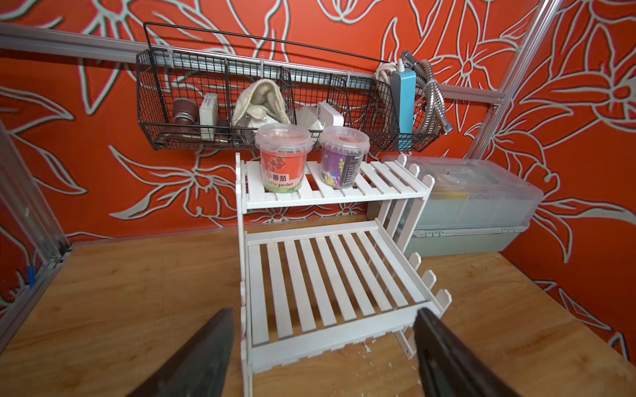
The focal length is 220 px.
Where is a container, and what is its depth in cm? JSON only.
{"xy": [343, 141], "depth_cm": 29.7}
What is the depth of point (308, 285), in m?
0.427
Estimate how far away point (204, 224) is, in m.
0.627
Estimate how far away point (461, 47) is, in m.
0.595
